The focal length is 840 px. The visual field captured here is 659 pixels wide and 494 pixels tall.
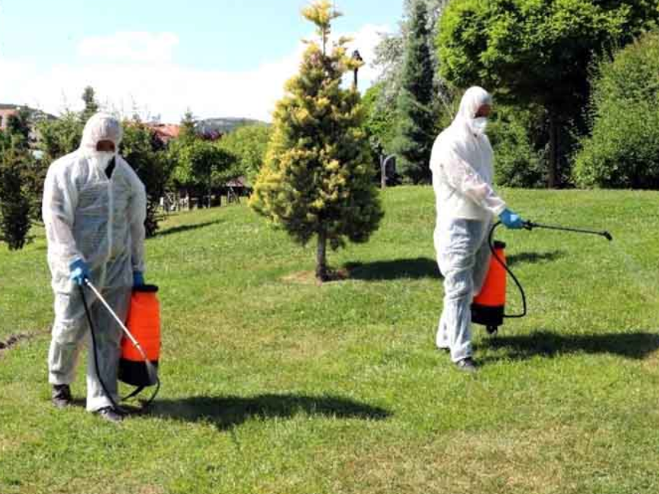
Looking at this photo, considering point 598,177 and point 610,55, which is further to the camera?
point 610,55

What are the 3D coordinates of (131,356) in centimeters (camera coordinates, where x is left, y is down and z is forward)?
(137, 75, 581)

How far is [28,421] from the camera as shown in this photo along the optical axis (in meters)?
5.79

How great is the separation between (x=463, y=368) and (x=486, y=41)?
74.3 ft

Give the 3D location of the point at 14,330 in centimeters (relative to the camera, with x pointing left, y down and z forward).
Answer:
(360, 95, 955)

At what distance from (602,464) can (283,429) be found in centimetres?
200

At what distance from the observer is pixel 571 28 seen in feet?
84.4

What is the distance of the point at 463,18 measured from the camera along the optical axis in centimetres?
2852

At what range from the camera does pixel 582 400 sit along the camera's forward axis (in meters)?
6.05

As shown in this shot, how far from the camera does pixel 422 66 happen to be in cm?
4132

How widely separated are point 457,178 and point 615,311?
294 cm

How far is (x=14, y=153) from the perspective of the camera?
21.4 meters

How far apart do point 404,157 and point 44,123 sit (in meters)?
22.2

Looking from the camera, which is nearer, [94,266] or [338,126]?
[94,266]

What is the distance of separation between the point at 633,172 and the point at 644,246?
7573mm

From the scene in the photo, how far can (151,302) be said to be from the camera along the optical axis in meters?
5.76

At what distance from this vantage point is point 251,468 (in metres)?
4.90

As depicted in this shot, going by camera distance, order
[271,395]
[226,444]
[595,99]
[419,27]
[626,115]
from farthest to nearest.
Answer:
[419,27]
[595,99]
[626,115]
[271,395]
[226,444]

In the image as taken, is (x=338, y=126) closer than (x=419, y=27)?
Yes

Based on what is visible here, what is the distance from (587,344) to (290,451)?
3.51 m

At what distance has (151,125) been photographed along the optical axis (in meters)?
23.8

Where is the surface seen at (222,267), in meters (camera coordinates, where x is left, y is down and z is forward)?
(1.75, 0.33, 13.74)

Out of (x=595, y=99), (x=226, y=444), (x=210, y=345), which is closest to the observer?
(x=226, y=444)
